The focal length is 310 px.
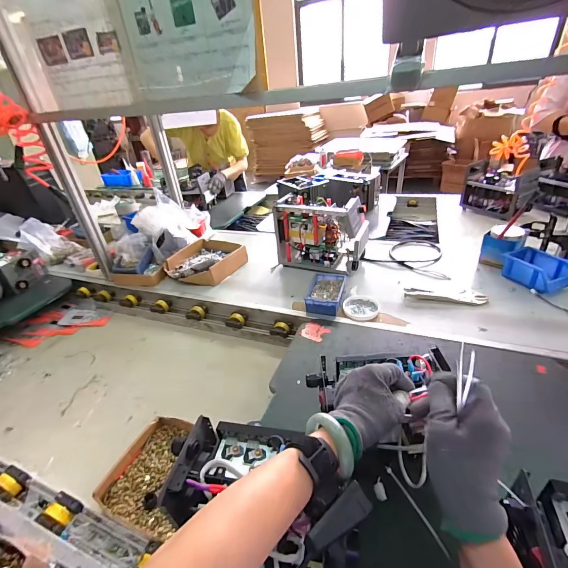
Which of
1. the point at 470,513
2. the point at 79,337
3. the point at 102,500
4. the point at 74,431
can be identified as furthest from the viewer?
the point at 79,337

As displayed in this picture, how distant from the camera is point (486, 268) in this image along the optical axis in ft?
3.25

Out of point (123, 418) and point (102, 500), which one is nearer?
point (102, 500)

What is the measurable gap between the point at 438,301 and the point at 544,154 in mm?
1228

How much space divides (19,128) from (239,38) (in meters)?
0.74

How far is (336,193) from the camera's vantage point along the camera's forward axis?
5.059 ft

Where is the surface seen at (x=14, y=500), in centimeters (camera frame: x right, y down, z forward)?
(-49.9, 40.2, 57.0)

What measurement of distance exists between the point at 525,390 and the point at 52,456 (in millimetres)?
1027

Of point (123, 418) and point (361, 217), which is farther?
point (361, 217)

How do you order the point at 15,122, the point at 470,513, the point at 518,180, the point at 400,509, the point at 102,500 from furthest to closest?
the point at 518,180 → the point at 15,122 → the point at 102,500 → the point at 400,509 → the point at 470,513

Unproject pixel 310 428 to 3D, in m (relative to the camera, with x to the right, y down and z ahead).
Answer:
(0.031, 0.168, 0.357)

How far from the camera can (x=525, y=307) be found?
823mm

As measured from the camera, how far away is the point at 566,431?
21.72 inches

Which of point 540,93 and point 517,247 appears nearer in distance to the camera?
point 517,247

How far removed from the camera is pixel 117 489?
574 millimetres

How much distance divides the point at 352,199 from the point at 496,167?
2.974 feet

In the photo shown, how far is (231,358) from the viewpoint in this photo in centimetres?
86.9

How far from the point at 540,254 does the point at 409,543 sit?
88.4cm

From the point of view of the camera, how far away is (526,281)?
2.859 feet

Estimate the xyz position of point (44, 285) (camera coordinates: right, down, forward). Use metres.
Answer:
(-0.938, 0.005, 1.203)

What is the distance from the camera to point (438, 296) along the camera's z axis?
87.3 centimetres

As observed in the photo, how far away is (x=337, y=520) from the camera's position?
0.953 ft

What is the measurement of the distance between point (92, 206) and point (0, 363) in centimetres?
169.9
